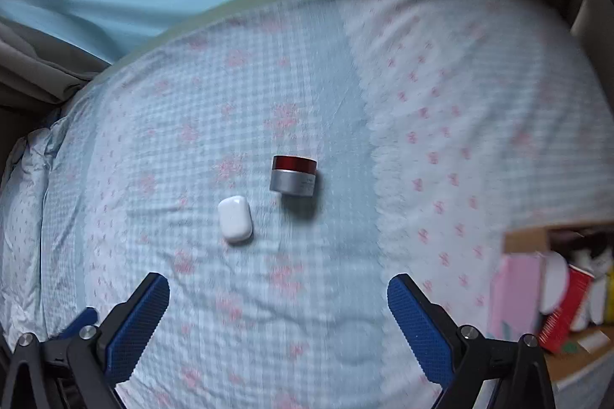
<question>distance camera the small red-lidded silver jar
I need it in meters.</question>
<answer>0.288</answer>
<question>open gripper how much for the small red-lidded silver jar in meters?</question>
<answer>0.051</answer>
